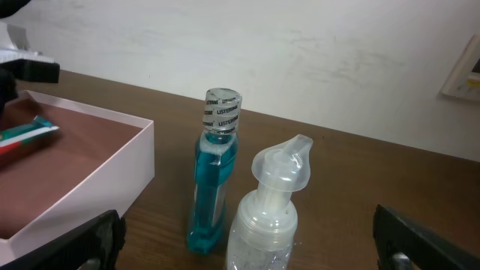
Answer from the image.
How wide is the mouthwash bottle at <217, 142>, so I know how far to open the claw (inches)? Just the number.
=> 1.2
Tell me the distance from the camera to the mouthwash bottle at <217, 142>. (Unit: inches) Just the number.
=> 8.2
